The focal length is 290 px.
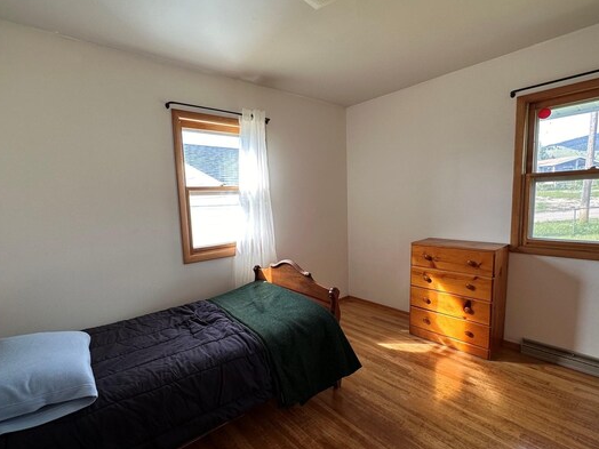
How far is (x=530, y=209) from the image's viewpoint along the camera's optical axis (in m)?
2.54

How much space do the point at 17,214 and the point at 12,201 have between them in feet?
0.26

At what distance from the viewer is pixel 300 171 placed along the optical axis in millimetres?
3192

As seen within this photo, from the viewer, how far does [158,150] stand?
2197mm

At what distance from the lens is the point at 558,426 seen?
1.73 metres

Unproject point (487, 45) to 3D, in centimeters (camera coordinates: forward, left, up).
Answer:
(234, -141, 135)

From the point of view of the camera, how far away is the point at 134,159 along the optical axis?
208cm

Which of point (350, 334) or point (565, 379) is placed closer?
point (565, 379)

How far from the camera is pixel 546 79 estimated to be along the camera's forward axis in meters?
2.36

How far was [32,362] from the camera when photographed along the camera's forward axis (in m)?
1.13

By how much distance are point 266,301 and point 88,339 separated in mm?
1155

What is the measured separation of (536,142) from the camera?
253 cm

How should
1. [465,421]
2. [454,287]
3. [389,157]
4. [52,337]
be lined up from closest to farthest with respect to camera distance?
1. [52,337]
2. [465,421]
3. [454,287]
4. [389,157]

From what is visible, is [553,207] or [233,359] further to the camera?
[553,207]

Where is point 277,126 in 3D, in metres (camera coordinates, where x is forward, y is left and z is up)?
(2.97, 0.24, 1.00)

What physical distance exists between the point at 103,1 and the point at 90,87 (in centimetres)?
58

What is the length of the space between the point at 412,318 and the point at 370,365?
28.4 inches

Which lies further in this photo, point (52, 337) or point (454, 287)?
point (454, 287)

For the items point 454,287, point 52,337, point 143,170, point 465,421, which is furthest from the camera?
point 454,287

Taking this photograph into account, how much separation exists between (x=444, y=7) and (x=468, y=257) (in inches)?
69.3

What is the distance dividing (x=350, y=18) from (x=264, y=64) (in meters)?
0.81

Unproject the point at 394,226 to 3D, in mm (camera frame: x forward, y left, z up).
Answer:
(3337, -1059, -36)

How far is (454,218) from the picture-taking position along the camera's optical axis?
2897mm
